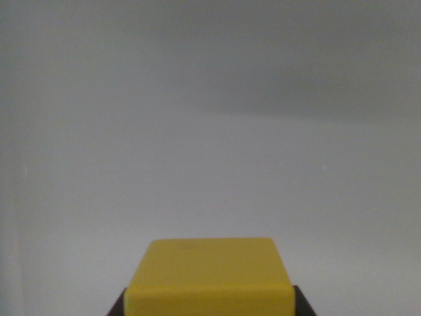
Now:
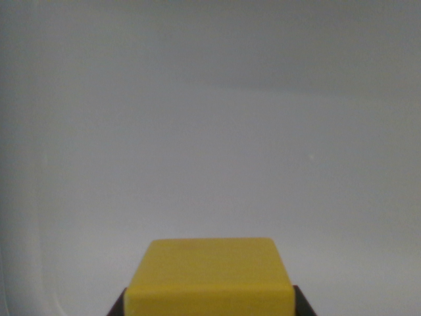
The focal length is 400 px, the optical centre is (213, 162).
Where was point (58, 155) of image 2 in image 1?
[39, 166]
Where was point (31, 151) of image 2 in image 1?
[8, 161]
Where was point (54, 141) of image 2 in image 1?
[34, 150]
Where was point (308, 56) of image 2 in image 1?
[320, 54]
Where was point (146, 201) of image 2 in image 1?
[137, 216]
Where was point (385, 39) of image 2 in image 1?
[407, 35]
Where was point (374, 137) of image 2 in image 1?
[394, 146]
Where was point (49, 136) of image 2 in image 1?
[29, 144]
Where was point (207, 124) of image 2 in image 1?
[206, 130]
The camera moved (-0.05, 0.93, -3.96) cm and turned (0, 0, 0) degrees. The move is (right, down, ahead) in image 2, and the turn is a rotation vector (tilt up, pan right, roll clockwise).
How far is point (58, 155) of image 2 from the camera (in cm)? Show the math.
In image 1: (39, 166)
Lens distortion: small
With the camera's turn undone = (39, 166) rotated by (0, 0, 0) degrees = (39, 166)
Shift in x = 39 - 58 = -19 px
Pixels from centre = 39 - 213 = -174 px
Depth = (focal length * move right - pixels from centre * move ahead) / shift = (400 * (-0.05) - (-174) * (-3.96)) / (-19) = (-20 - 689.04) / (-19) = -709.04 / (-19) = 37.3 cm
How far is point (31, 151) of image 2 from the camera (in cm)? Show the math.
In image 1: (8, 161)
Lens distortion: small
With the camera's turn undone = (8, 161) rotated by (0, 0, 0) degrees = (8, 161)
Shift in x = 8 - 31 = -23 px
Pixels from centre = 8 - 213 = -205 px
Depth = (focal length * move right - pixels from centre * move ahead) / shift = (400 * (-0.05) - (-205) * (-3.96)) / (-23) = (-20 - 811.8) / (-23) = -831.8 / (-23) = 36.2 cm
